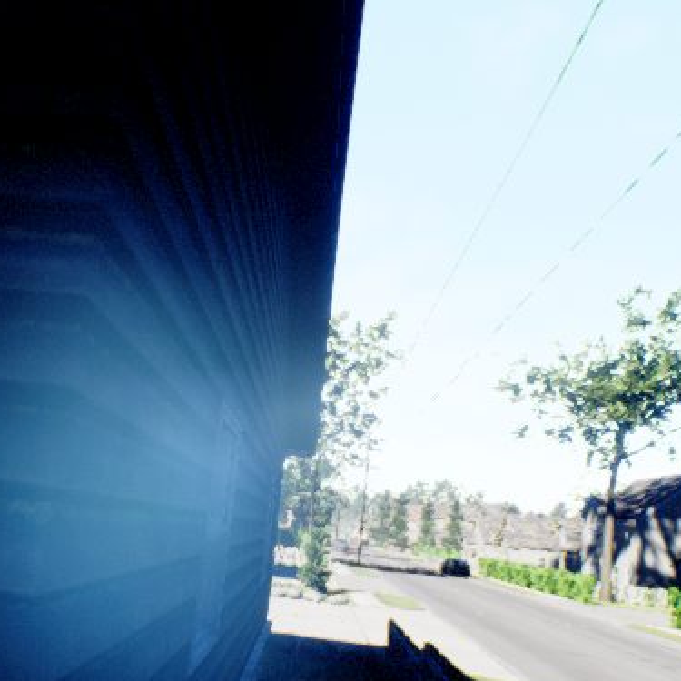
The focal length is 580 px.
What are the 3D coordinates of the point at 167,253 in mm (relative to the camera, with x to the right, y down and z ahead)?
(-625, -304, 2078)

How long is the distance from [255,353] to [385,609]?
1988cm

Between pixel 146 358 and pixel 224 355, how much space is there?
1.52 meters

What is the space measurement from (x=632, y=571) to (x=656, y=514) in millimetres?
5196

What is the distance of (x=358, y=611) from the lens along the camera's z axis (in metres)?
20.5

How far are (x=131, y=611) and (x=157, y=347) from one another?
0.94 metres

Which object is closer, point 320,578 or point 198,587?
point 198,587

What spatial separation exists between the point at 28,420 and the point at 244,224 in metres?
2.68

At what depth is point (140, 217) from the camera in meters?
1.76

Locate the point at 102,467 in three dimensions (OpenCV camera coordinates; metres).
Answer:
(-0.67, 0.35, 1.53)

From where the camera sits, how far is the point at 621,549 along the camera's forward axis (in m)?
52.8

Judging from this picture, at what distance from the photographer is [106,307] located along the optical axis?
151cm

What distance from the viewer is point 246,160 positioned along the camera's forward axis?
3.68m

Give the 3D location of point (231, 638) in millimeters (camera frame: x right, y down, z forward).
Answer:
(-996, 2700, 4862)

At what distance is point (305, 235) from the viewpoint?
7.66 metres

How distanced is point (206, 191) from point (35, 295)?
54.3 inches

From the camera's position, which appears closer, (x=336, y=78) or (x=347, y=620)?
(x=336, y=78)

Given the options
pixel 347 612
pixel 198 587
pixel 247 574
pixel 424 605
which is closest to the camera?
pixel 198 587

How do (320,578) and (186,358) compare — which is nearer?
(186,358)

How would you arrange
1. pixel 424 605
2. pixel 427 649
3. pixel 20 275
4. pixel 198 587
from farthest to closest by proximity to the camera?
pixel 424 605 > pixel 427 649 > pixel 198 587 > pixel 20 275

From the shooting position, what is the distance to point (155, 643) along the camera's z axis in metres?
2.20

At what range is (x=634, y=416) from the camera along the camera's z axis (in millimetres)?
43642

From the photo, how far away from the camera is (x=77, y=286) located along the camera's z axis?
1384mm
